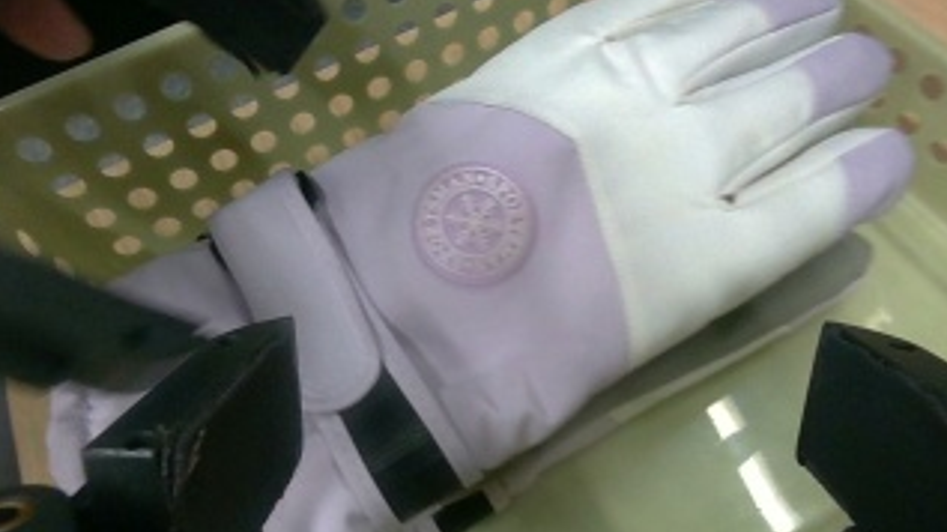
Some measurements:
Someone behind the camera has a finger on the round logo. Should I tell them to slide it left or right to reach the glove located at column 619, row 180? right
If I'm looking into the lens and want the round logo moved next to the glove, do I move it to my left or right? left
